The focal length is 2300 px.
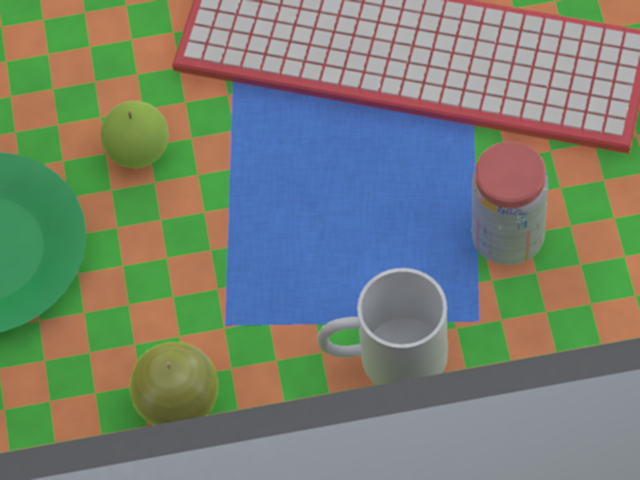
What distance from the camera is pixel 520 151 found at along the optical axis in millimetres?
1975

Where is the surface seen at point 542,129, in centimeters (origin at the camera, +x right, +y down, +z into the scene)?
(20.3, -10.1, 210.5)

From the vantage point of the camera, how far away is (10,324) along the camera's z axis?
203.2 centimetres

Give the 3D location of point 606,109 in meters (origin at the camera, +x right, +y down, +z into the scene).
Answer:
(0.263, -0.120, 2.111)

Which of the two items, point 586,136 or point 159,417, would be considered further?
point 586,136

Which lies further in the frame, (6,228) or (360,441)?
(6,228)

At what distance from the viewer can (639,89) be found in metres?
2.120

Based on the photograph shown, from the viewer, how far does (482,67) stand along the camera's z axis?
7.011 ft

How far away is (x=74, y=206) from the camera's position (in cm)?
208.7

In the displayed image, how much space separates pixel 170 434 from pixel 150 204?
2.584 feet

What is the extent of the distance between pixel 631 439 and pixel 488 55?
0.777m

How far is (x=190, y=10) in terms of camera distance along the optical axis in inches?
86.25

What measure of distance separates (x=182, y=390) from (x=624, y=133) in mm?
479

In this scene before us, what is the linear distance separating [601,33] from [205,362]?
0.503m

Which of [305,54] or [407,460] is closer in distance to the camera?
[407,460]

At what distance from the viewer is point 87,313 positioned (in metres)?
2.053

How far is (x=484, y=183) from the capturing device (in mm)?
1962
